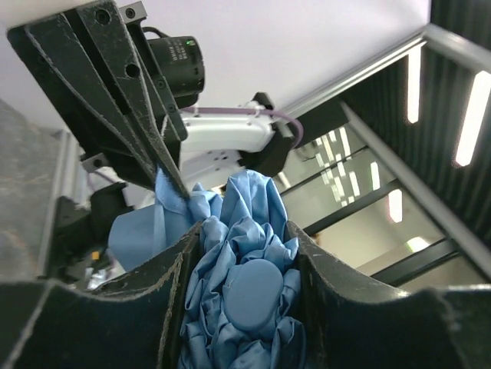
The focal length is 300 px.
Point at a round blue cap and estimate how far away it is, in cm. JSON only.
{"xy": [252, 287], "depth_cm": 9.3}
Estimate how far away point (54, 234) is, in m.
0.502
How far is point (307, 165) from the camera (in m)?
4.274
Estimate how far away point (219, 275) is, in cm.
9.6
